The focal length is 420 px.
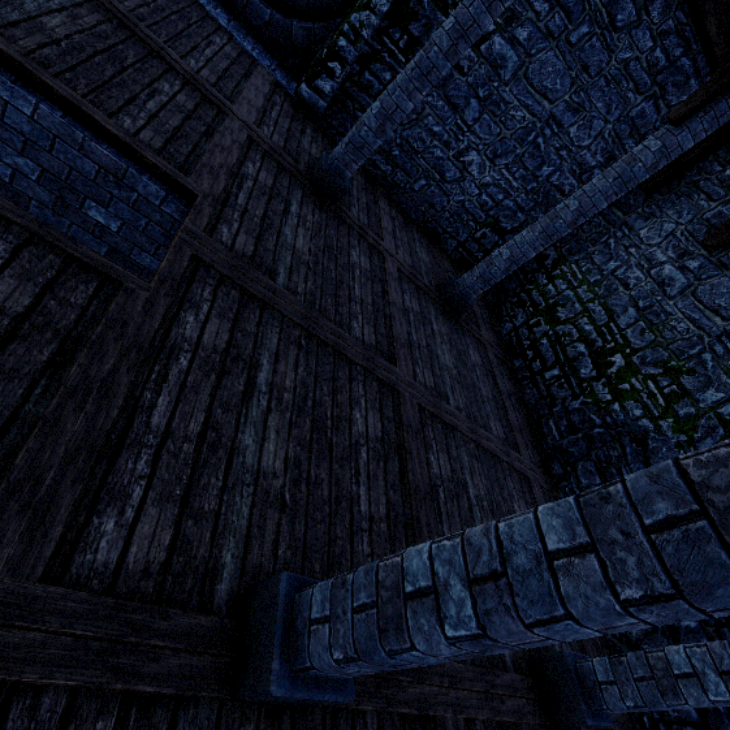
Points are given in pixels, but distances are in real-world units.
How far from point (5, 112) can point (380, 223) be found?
18.1 feet

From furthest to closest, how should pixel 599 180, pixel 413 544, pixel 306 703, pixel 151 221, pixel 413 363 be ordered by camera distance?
pixel 599 180
pixel 413 363
pixel 151 221
pixel 413 544
pixel 306 703

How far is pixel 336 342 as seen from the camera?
14.7ft

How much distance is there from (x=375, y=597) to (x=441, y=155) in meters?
8.99

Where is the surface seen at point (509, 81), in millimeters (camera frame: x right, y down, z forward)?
(2665, -5265, 7949)

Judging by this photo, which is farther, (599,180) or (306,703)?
(599,180)

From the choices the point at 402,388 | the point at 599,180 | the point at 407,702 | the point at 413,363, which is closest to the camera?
the point at 407,702

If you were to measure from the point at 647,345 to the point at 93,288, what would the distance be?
329 inches

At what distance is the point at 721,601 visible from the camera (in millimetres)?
1129

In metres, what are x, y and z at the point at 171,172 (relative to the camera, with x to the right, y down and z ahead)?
(-1.85, -1.83, 3.93)

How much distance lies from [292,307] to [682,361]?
6.59 meters

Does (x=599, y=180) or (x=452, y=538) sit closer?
(x=452, y=538)

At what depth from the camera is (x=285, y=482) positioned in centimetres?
304

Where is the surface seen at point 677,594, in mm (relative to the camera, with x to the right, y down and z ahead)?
(840, 619, 1148)

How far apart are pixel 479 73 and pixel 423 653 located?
917 centimetres

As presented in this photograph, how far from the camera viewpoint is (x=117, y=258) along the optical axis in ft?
14.5

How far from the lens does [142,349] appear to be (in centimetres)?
269

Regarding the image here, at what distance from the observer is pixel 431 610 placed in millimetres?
1573

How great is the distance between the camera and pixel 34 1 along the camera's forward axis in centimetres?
382

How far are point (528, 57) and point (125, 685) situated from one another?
9.95 m

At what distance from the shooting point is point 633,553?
4.05 ft

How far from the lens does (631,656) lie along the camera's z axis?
3.66 m

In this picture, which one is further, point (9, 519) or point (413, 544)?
point (413, 544)
